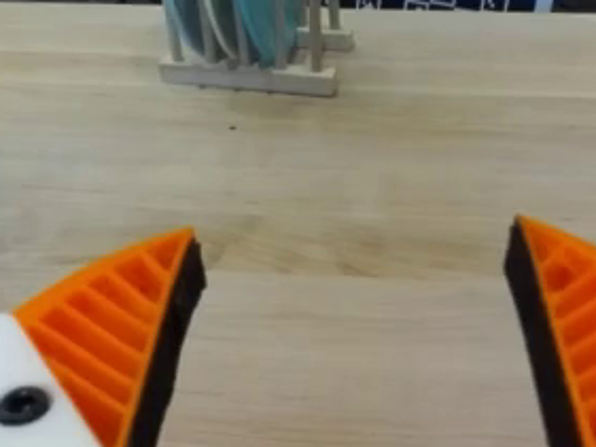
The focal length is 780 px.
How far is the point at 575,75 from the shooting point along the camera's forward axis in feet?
1.784

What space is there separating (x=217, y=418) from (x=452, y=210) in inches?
7.15

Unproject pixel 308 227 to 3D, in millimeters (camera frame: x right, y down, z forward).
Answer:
(6, 2, 432)

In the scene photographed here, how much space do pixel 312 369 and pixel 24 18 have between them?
1.429 ft

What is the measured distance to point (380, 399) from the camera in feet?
1.130

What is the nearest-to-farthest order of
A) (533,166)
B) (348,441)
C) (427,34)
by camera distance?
(348,441) → (533,166) → (427,34)

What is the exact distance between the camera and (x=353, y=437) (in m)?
0.330

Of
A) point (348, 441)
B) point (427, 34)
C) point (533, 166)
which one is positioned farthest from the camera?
point (427, 34)

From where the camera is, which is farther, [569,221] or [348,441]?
[569,221]

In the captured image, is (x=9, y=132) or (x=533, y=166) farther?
(x=9, y=132)

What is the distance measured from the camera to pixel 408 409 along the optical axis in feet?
1.112

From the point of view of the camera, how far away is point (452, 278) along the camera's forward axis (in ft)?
1.305

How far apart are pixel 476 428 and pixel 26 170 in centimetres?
30.9

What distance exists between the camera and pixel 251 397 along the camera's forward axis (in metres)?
0.349

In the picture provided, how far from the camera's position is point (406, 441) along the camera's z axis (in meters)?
0.327

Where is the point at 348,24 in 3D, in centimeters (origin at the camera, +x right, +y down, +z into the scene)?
(4.1, -16.0, 61.4)

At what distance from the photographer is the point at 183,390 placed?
352mm

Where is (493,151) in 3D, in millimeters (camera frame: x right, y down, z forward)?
(122, -45, 479)

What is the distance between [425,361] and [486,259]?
78 millimetres

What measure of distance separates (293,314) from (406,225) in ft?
0.293

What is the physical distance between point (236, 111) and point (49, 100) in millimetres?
132

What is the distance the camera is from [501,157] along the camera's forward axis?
473 mm

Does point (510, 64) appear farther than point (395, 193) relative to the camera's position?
Yes
